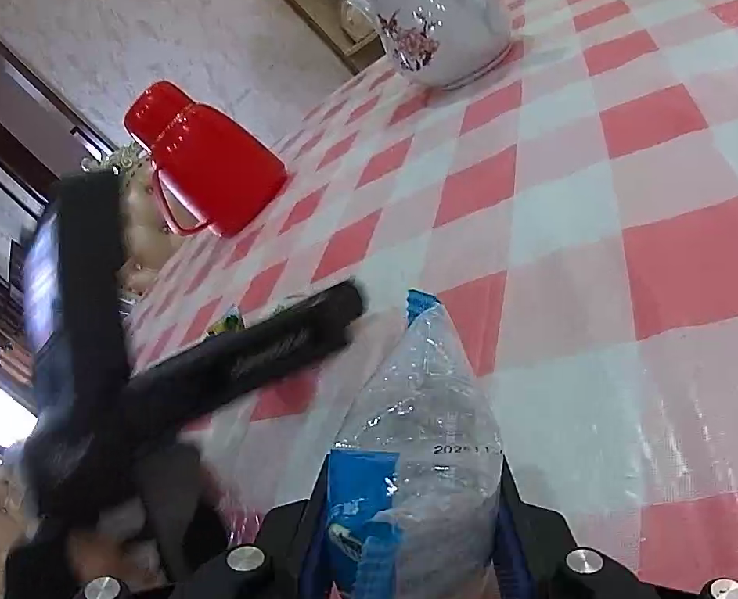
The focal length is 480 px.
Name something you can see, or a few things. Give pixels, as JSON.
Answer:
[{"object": "clear-and-blue packet", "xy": [420, 394]}]

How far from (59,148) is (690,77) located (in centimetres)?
296.1

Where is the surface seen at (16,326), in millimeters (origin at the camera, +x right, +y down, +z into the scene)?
(-3840, 172, 4195)

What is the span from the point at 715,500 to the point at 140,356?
2.113 feet

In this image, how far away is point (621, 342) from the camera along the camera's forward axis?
0.14 m

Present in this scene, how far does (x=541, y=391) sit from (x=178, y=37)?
143.6 centimetres

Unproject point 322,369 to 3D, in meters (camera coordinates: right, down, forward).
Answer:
(-0.025, 0.037, 0.258)

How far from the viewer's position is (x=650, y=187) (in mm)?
179

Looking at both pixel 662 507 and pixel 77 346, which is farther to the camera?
pixel 77 346

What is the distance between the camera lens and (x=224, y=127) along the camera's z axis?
1.923 feet

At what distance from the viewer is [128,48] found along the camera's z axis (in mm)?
1245

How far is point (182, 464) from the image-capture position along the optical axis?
15.1 cm

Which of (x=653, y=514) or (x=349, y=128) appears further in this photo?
(x=349, y=128)

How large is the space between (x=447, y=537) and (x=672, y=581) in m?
0.06

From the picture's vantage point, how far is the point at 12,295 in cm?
395.1

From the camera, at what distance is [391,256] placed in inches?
11.42

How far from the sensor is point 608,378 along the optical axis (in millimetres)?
138

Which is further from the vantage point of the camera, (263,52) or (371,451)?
(263,52)
